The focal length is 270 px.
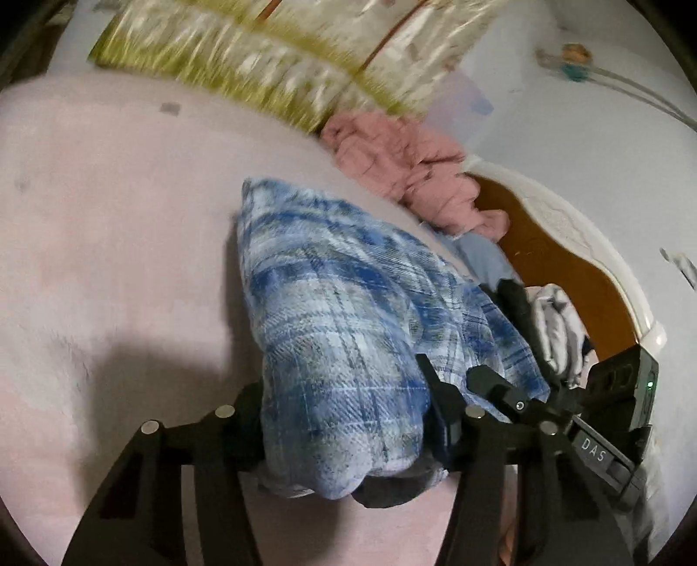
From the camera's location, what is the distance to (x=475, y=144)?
132.6cm

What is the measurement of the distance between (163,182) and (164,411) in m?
0.226

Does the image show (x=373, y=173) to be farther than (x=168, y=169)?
Yes

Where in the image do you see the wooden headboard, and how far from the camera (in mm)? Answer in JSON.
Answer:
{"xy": [562, 257], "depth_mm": 863}

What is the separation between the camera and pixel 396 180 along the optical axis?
90.7 cm

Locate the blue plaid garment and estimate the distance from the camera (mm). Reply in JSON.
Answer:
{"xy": [331, 305], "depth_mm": 100}

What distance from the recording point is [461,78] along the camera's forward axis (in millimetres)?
1001

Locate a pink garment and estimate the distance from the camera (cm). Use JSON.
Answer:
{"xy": [405, 174], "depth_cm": 91.4}

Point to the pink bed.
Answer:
(109, 218)

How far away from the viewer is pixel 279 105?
89.8cm

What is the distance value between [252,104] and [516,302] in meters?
1.150

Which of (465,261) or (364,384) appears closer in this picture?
(364,384)

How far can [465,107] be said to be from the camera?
1.142 m

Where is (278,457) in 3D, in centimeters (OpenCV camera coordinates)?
(-2.0, 4.9, 6.6)

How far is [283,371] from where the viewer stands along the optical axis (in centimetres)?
8.2

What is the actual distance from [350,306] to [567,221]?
1.289m

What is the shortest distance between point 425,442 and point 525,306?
1.564 feet

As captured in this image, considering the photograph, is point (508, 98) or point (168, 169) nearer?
point (168, 169)

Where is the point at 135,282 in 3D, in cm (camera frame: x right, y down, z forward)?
(-12.5, -0.5, 12.3)

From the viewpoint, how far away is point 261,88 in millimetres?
820

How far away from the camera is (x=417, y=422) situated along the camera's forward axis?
0.077 m
